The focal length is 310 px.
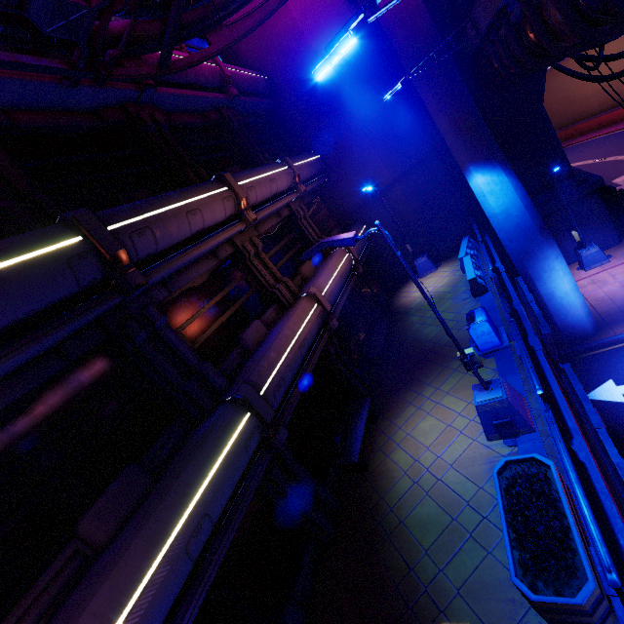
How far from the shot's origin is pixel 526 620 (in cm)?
480

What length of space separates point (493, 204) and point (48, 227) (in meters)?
14.5

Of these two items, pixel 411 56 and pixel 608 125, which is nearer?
pixel 411 56

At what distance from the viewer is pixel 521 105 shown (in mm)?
15312

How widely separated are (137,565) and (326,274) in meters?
9.99

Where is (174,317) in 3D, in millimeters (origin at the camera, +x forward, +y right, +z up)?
(7883, -3486, -135)

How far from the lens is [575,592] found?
4211 mm

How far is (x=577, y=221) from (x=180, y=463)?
21191 mm

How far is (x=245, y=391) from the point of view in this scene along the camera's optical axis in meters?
6.89

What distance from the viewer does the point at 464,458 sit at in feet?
24.8

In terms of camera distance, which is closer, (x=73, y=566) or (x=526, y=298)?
(x=73, y=566)

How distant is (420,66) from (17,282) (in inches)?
605

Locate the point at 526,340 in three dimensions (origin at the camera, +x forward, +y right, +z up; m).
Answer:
(8.61, 5.93, -0.79)

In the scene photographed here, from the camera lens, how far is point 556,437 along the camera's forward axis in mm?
5039

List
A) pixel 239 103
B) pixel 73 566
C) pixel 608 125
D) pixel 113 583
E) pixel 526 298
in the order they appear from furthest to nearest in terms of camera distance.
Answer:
pixel 608 125
pixel 239 103
pixel 526 298
pixel 73 566
pixel 113 583

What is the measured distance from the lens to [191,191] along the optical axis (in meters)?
8.48

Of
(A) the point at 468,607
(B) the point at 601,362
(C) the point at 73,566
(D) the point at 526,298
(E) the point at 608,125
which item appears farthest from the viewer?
(E) the point at 608,125

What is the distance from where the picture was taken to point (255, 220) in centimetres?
1036

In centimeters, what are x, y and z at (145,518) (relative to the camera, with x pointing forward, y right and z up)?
(486, -259, -321)

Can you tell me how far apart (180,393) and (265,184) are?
8214 millimetres

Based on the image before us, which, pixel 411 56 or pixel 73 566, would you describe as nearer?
pixel 73 566

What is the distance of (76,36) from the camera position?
6.14 metres

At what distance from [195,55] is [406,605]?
14.4 m
